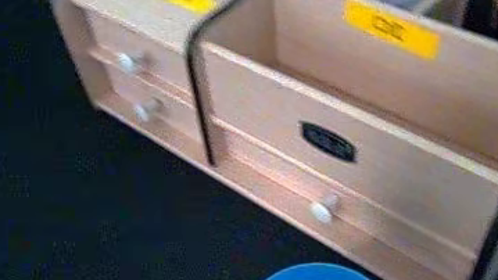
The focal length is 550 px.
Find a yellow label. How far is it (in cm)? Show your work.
Position in the image: (372, 21)
Opposite edges: (345, 8), (437, 48)
Size in the image = √((437 − 345)² + (48 − 8)²) = 100 px
Physical size ≈ 5.0 cm
Distance = focal length × physical size ÷ size in the image = 550 × 5.0 ÷ 100 = 27.5 cm
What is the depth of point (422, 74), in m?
0.264
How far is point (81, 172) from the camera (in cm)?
33.7
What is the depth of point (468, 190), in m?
0.212
